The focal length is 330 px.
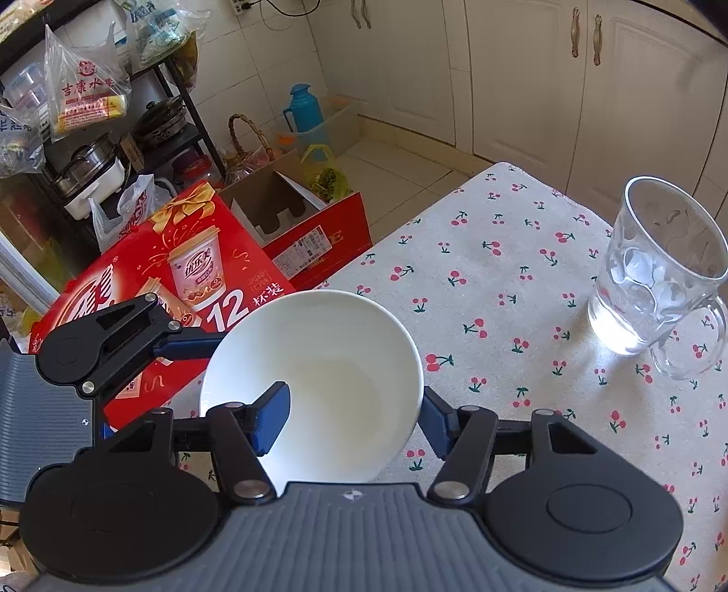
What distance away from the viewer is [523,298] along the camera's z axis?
217 mm

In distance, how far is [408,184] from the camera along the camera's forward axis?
3.973 ft

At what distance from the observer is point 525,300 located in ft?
0.709

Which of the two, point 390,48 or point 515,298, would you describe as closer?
point 515,298

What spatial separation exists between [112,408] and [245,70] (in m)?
1.473

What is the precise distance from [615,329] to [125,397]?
1.340ft

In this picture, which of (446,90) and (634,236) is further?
(446,90)

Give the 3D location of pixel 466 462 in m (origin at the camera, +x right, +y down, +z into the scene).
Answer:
(0.025, 0.033, 0.067)

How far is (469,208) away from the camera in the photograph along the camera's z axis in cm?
27.7

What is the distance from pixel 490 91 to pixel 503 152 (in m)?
0.221

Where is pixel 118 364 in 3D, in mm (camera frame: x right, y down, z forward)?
(-121, 27, 145)

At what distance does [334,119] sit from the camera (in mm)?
1280

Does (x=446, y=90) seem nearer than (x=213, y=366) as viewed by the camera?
No

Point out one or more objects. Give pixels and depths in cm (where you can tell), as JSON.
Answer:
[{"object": "dark shelf rack", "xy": [176, 146], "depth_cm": 95.6}, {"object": "wicker basket", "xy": [248, 145]}, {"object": "blue flask", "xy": [300, 109], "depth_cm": 122.1}]

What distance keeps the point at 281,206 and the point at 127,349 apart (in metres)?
0.810

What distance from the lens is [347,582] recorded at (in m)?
0.036

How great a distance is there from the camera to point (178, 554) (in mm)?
38

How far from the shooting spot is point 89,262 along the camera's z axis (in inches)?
39.16
